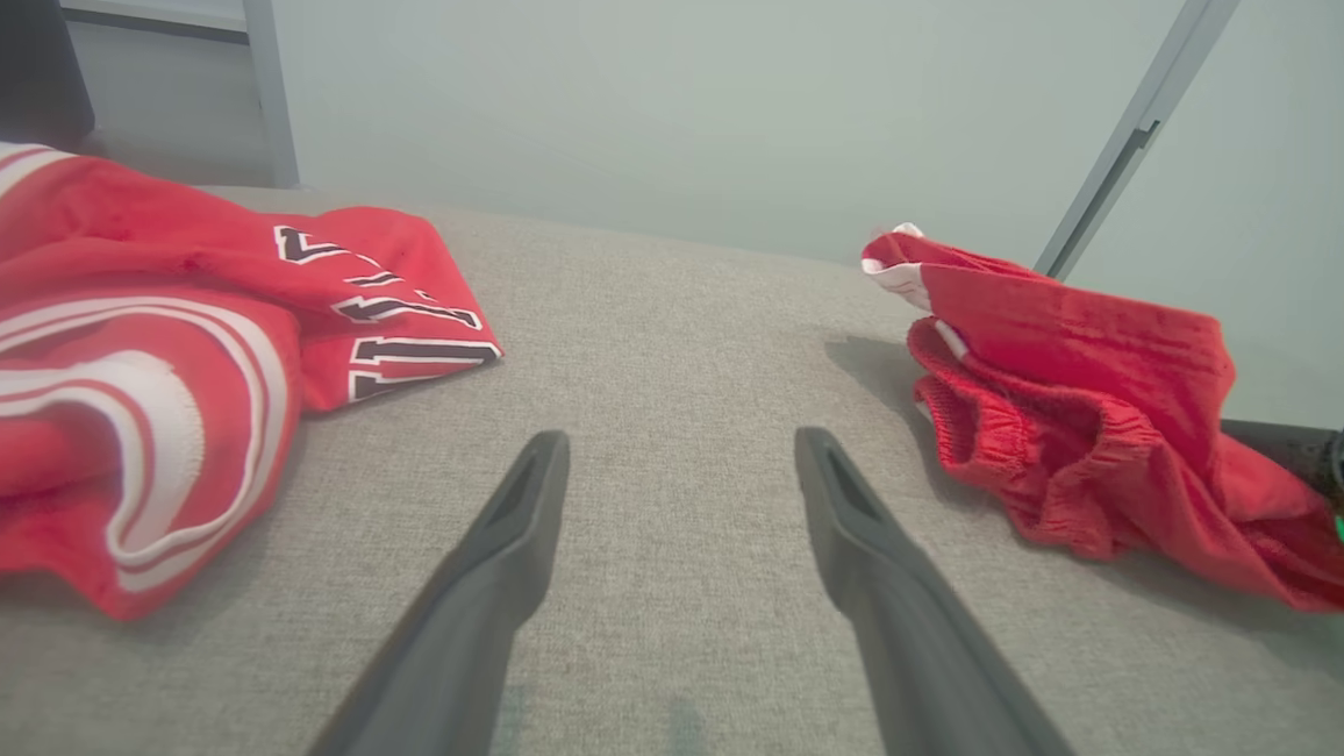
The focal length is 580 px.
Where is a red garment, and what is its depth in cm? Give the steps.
Position in the image: (1071, 392)
Opposite edges: (1074, 551), (1149, 304)
Apparent size = √((1149 − 1074)² + (551 − 304)²) = 258 px
Real size ≈ 9.5 cm
Depth = focal length × real size / apparent size = 580 × 9.5 / 258 = 21.4 cm
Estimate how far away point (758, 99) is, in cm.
62.0
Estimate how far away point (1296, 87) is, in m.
0.66
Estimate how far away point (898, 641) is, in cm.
6.6
